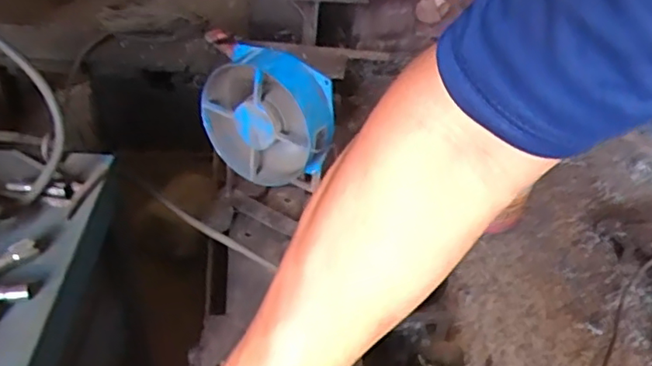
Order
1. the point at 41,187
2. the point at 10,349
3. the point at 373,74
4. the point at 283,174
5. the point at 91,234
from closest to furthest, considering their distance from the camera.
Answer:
the point at 10,349 → the point at 41,187 → the point at 91,234 → the point at 283,174 → the point at 373,74

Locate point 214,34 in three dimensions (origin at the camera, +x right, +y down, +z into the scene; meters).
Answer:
(-0.315, -0.420, 1.721)

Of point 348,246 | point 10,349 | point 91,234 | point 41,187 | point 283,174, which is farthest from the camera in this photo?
point 283,174

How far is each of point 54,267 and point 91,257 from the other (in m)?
0.201

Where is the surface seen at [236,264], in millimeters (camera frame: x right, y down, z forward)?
(-150, 137, 1017)

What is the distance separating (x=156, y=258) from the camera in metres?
1.393

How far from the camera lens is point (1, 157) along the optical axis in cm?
80.6

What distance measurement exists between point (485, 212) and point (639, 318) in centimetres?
146.3

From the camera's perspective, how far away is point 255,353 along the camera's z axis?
374mm

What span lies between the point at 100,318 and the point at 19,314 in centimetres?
26.9

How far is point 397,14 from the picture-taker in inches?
94.49

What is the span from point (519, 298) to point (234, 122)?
3.199 feet

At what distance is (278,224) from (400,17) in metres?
1.548

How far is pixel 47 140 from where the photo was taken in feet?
2.584

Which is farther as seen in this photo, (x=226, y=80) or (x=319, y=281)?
(x=226, y=80)

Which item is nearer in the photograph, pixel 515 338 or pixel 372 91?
pixel 515 338

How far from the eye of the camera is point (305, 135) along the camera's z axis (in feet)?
3.063

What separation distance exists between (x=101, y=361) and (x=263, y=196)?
0.421 meters

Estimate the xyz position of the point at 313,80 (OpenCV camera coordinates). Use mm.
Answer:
(-18, -152, 898)

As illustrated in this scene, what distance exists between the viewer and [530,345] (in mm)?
1474

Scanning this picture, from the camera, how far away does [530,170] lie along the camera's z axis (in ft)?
1.077

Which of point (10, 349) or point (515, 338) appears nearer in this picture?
point (10, 349)

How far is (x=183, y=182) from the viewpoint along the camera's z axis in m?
1.648
